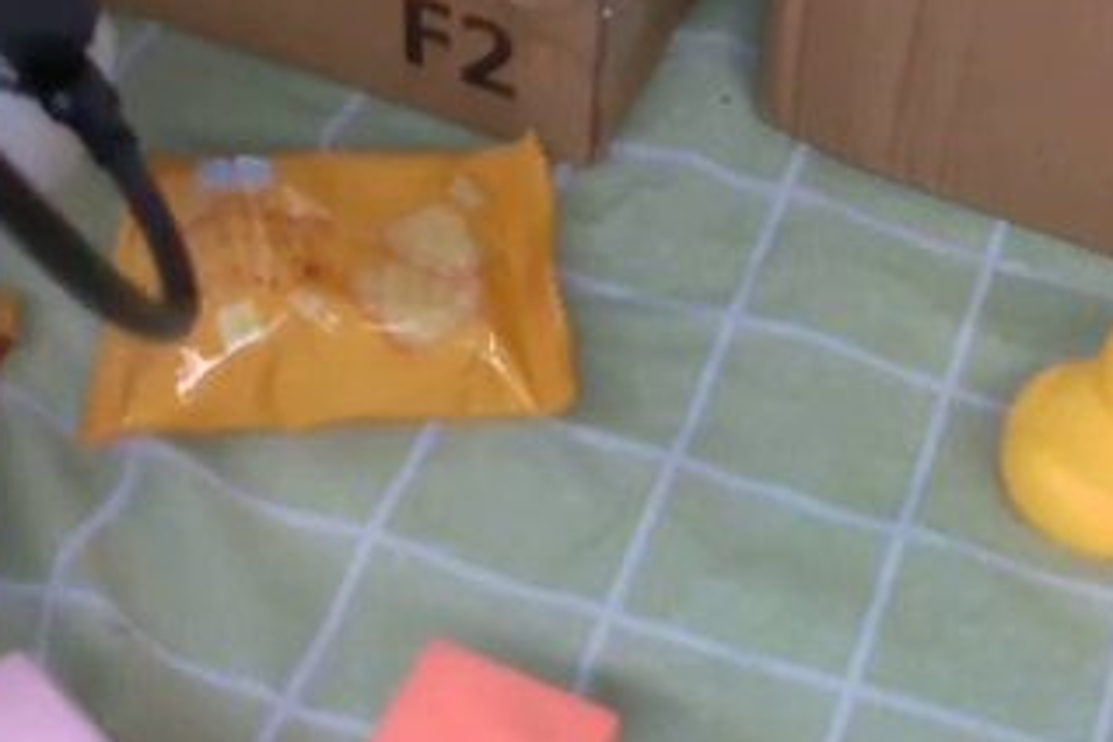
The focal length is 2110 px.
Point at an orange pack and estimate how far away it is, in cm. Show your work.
Position in the image: (376, 285)
Endpoints: (313, 157), (329, 422)
Apparent size = √((329 − 313)² + (422 − 157)²) = 265 px
Real size ≈ 5.5 cm
Distance = focal length × real size ÷ apparent size = 2110 × 5.5 ÷ 265 = 43.8 cm
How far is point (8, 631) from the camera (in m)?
0.38
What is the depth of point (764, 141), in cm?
47.8
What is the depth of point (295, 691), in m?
0.38
